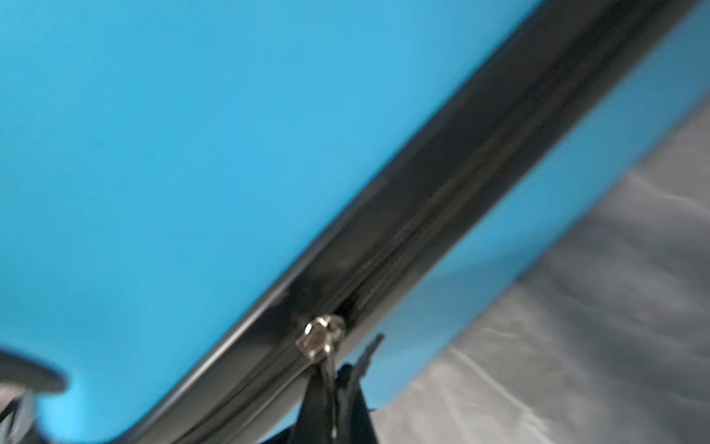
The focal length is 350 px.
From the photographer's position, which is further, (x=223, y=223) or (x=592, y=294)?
(x=592, y=294)

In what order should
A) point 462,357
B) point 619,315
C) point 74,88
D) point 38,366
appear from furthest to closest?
point 462,357, point 619,315, point 38,366, point 74,88

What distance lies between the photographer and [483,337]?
0.182 meters

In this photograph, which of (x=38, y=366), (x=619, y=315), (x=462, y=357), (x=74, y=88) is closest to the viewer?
(x=74, y=88)

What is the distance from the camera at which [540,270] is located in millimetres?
178

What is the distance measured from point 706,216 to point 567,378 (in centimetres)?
8.1

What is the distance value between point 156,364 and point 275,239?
39 mm

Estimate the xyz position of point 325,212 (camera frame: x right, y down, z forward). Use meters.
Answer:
(-0.006, -0.002, 0.066)

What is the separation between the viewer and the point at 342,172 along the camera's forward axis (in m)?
0.061

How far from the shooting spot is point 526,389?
0.166m

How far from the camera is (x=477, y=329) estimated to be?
18.4 centimetres

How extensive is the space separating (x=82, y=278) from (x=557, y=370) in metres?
0.174

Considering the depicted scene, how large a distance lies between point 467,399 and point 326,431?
0.124m

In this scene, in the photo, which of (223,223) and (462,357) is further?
(462,357)

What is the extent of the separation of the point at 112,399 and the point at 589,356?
16.9 centimetres

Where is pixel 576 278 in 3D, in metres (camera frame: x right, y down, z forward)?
(0.098, 0.022, 0.169)

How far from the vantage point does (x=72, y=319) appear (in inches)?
2.50

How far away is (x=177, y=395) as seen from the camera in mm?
84

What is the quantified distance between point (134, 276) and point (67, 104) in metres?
0.030

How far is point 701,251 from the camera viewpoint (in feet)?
0.489

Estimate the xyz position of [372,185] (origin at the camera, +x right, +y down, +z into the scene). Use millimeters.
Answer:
(3, -7, 65)

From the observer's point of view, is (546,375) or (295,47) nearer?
(295,47)

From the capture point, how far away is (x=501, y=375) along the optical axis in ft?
0.566
